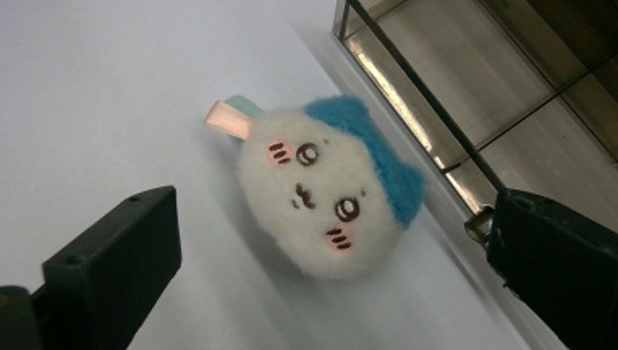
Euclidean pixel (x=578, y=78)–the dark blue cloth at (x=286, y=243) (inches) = Not in this picture
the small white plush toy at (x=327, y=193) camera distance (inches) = 4.2
